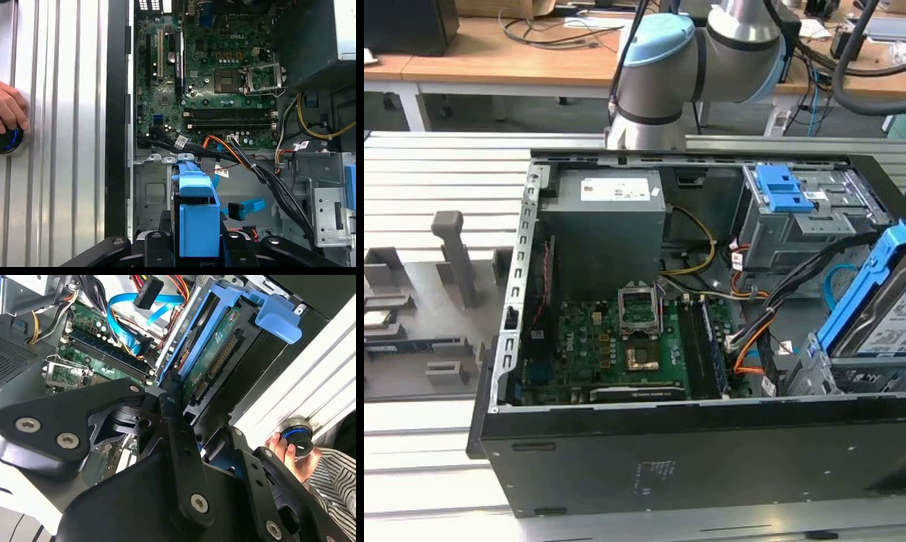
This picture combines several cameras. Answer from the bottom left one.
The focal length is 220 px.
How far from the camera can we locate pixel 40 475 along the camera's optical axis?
6.3 centimetres

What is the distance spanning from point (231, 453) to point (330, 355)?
368 millimetres

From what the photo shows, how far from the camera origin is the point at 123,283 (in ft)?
1.062

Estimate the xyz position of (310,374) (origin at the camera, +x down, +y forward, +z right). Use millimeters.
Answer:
(-59, 392, 238)

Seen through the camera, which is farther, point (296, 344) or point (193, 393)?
point (296, 344)

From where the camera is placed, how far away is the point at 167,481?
0.072 meters

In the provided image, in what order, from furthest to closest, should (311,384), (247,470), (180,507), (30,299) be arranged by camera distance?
(311,384)
(30,299)
(247,470)
(180,507)

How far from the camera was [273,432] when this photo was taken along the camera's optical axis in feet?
1.551

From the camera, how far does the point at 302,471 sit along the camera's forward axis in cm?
44.8

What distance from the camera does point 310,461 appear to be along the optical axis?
44.8 cm

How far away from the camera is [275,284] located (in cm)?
16.8

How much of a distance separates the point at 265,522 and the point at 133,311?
34.8cm

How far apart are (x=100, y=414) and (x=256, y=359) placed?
3.14 inches

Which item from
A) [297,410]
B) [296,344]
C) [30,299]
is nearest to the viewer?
[296,344]

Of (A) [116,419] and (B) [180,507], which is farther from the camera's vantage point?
(A) [116,419]

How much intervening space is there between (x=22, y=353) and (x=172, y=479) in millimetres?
368

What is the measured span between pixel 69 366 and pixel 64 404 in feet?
1.089

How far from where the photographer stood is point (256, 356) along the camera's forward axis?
0.366 ft

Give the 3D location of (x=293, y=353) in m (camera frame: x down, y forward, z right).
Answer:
(-0.047, 0.193, 0.102)

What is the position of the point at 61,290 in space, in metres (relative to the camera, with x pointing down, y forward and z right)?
(-0.139, 0.259, -0.138)

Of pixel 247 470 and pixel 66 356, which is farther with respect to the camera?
pixel 66 356

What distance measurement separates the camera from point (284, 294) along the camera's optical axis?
172 mm
